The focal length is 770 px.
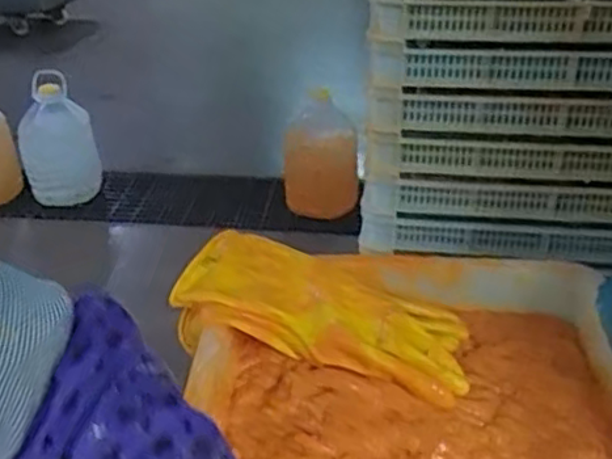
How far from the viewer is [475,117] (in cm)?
126.0

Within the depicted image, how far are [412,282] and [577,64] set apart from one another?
1.849 feet

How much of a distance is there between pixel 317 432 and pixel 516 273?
1.076 ft

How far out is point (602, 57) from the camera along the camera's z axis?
1225 millimetres

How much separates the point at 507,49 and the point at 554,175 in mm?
214

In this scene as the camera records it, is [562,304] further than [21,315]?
Yes

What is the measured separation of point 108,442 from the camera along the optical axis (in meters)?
0.355

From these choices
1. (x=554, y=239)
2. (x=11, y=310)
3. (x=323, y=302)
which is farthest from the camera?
(x=554, y=239)

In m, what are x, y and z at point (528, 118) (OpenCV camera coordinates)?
(0.356, -0.177, 1.253)

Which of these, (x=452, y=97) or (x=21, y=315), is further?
(x=452, y=97)

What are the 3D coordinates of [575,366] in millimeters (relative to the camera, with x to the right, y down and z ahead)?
(274, 139, 796)

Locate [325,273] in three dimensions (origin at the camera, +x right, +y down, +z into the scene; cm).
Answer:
(2.2, 4.9, 85.5)

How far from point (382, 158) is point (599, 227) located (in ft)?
1.160

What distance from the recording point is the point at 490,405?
2.383 ft

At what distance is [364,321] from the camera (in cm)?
77.9

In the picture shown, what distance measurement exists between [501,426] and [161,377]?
1.311ft

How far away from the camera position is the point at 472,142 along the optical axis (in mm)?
1229

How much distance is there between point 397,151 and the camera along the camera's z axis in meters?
1.239

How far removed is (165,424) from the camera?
37.5 cm

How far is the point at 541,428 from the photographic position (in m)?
0.704

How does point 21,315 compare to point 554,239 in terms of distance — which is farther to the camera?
point 554,239

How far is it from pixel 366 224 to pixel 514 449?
2.030 feet

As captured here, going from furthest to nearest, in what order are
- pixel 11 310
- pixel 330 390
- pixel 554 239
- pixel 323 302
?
1. pixel 554 239
2. pixel 323 302
3. pixel 330 390
4. pixel 11 310
